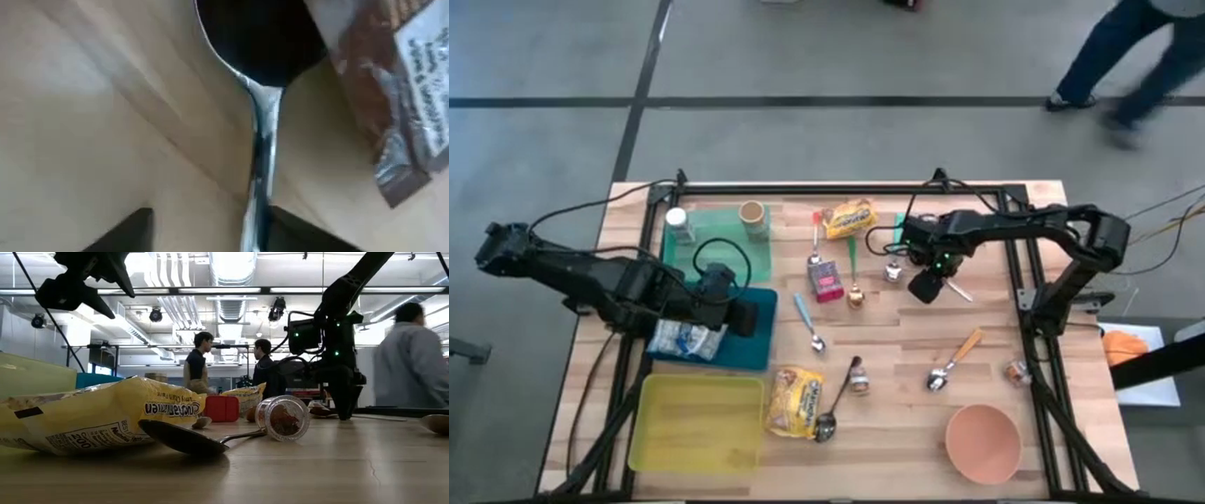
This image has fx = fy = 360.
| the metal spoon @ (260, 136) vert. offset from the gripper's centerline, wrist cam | 3 centimetres up |
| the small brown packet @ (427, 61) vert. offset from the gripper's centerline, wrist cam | 5 centimetres up |
